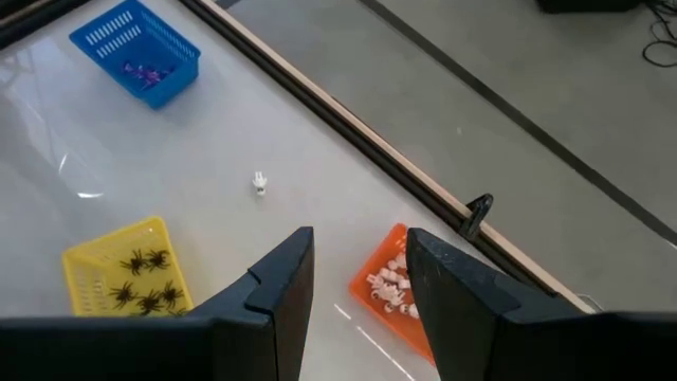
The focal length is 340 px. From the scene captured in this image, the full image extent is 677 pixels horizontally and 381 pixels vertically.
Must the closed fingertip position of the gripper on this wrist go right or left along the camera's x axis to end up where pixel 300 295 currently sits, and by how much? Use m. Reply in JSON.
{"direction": "left", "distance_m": 0.019}

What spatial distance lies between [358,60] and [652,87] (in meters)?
1.585

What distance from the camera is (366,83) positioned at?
5.273 feet

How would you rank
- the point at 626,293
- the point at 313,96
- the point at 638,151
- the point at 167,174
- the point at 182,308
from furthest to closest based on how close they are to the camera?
the point at 638,151 → the point at 626,293 → the point at 313,96 → the point at 167,174 → the point at 182,308

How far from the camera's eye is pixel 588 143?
164.5 cm

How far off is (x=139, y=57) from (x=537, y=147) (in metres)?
1.649

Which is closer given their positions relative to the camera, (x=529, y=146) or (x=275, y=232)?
(x=275, y=232)

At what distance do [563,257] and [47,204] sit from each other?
5.500 feet

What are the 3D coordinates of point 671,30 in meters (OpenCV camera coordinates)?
(1.928, -0.911, 1.965)

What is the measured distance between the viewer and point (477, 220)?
48.2 centimetres

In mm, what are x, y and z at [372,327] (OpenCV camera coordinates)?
(49, 181, 450)

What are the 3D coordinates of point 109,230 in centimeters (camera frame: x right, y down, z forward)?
(-30.0, 5.5, 45.2)

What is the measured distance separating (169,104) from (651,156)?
2126mm

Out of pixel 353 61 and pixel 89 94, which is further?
pixel 353 61

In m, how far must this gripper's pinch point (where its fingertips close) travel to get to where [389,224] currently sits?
0.399

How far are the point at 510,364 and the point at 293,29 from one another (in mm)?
1822

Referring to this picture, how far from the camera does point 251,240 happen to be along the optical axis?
0.470m

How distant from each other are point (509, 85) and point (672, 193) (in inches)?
35.52

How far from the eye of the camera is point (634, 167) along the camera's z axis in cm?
162.8

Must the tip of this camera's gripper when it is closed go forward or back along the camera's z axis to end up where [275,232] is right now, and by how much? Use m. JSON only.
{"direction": "forward", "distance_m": 0.369}

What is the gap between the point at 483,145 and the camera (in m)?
1.569

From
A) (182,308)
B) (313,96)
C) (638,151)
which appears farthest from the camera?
(638,151)

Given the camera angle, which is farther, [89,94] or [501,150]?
[501,150]

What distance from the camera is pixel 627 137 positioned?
5.525 feet

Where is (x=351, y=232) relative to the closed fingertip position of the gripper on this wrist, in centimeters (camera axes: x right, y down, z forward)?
(1.2, 4.3, 38.1)

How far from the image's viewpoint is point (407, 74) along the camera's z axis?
5.441 ft

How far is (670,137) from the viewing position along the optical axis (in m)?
1.712
